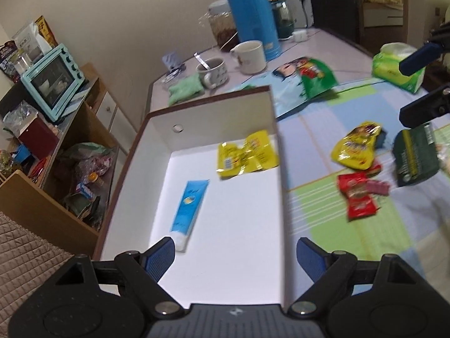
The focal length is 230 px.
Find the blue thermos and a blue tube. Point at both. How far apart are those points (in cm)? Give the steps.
Blue thermos: at (252, 19), depth ≈ 55.8 cm
Blue tube: at (188, 208), depth ≈ 38.9 cm
Offset in the image plane ≈ 54.0 cm
Depth offset = 55.8 - 38.9 = 16.9 cm
Straight-line distance = √(offset in the image plane² + depth offset²) = √(54.0² + 16.9²) = 56.6 cm
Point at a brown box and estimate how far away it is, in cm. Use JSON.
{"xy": [208, 116], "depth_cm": 42.9}
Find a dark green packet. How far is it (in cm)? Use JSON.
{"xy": [413, 155], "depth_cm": 30.2}
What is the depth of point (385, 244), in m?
0.28
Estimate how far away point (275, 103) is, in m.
0.47
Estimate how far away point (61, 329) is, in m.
0.04
